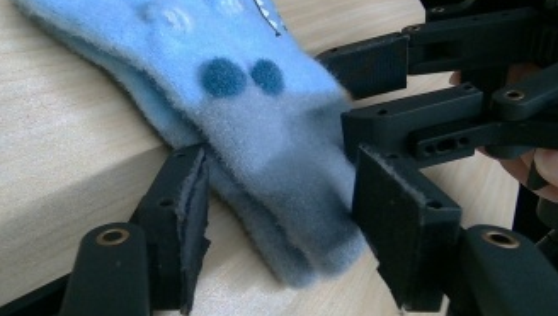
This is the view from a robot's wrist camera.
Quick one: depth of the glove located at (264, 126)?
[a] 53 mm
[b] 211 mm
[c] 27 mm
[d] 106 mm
[d] 106 mm
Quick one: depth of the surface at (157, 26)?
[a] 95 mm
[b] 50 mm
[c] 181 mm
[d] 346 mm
[a] 95 mm
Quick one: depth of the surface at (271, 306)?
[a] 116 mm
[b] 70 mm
[a] 116 mm
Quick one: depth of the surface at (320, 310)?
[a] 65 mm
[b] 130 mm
[b] 130 mm
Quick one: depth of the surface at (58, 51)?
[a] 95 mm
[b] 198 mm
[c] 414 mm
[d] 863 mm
[a] 95 mm
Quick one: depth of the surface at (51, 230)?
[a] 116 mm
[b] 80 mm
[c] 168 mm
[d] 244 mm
[b] 80 mm
